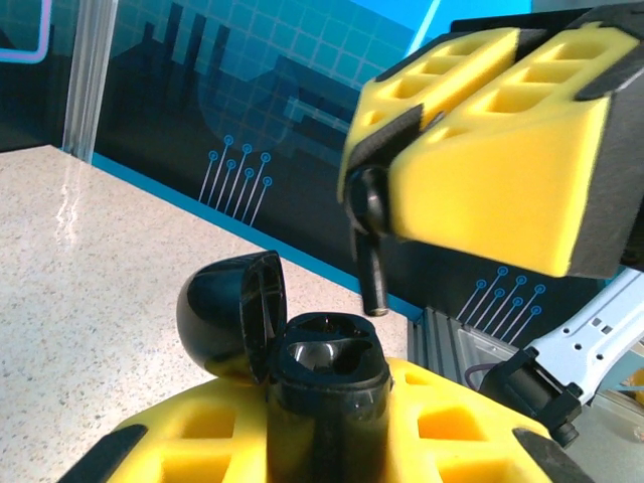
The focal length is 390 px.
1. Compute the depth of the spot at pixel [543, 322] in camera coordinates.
Roughly 70.0 centimetres
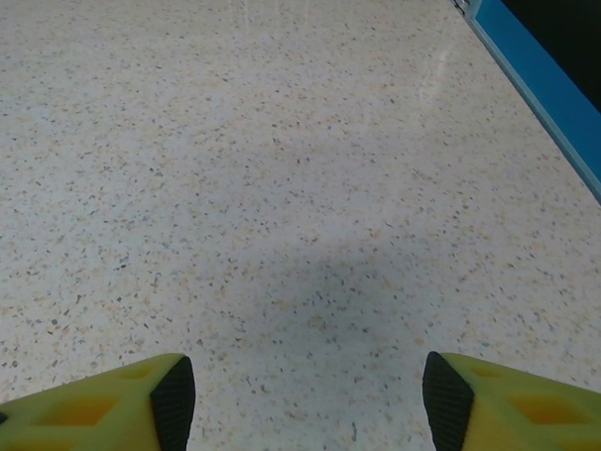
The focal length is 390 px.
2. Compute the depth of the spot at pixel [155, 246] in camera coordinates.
Roughly 23.0 centimetres
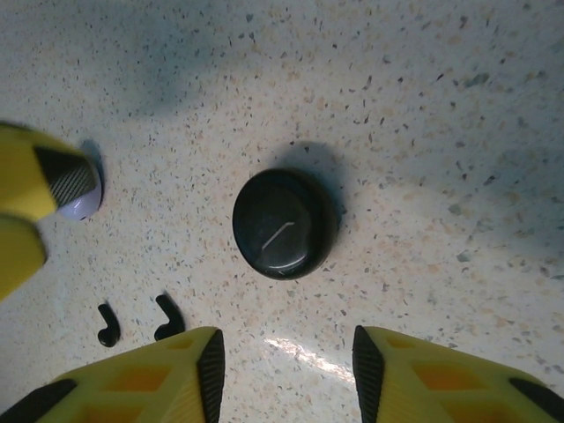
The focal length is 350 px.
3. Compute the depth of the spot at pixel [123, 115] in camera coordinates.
Roughly 23.4 centimetres
